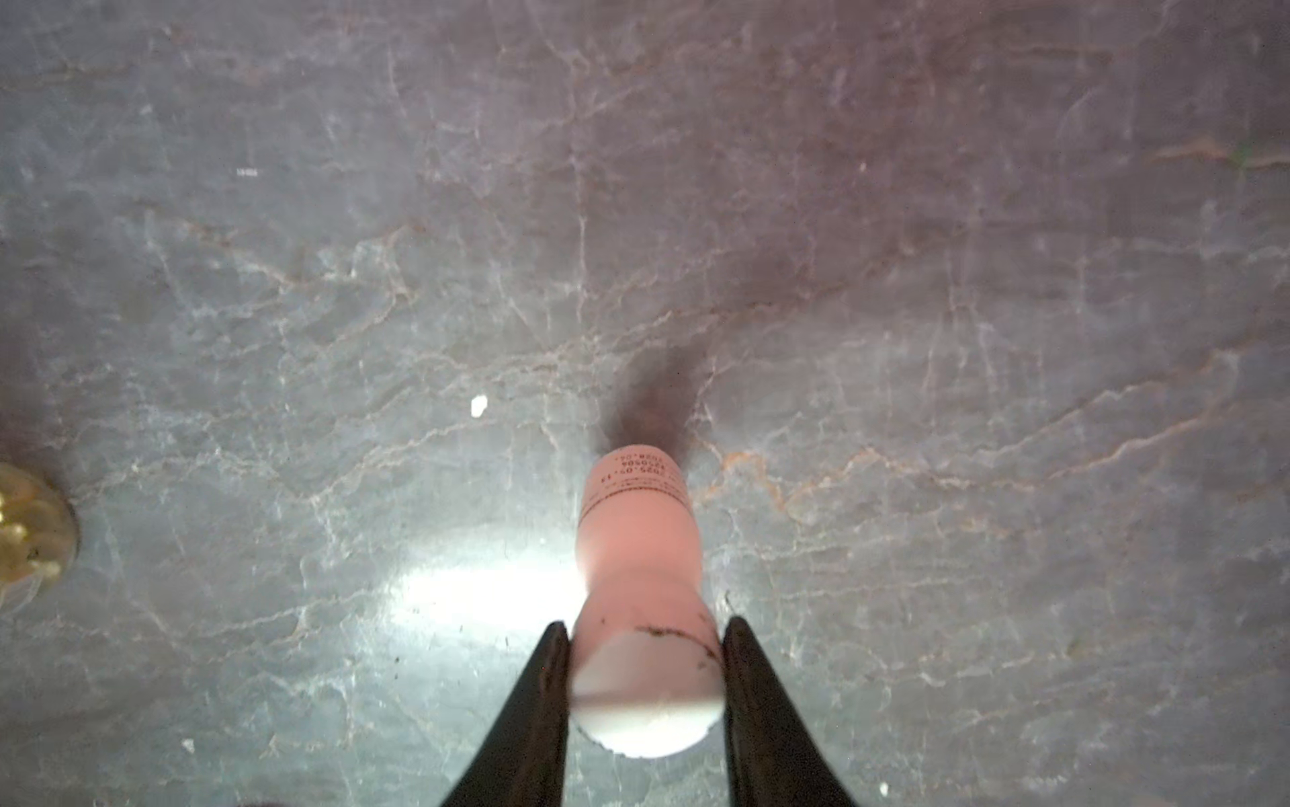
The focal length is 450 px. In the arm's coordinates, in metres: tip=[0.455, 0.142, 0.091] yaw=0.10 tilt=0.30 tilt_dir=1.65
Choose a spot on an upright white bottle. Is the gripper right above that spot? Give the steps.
Upright white bottle: pixel (639, 530)
Where the gripper would land: (632, 651)
Offset right in the picture ≈ 0.003 m
Offset up in the picture ≈ 0.017 m
Picture right, in the arm's axes = (cos(yaw), sin(yaw)) = (cos(0.10), sin(0.10)) = (0.995, 0.100)
Picture up, in the arm's axes = (-sin(yaw), cos(yaw)) = (-0.100, 0.995)
Move = offset right × picture right + offset up × picture up = 0.003 × (0.995, 0.100) + 0.017 × (-0.100, 0.995) = (0.001, 0.017) m
Target = tip + move = (0.455, 0.142) + (0.001, 0.017) = (0.456, 0.159) m
Distance to move = √(0.001² + 0.017²) = 0.017 m
Lined up (within 0.02 m)? 0.017 < 0.02, so yes
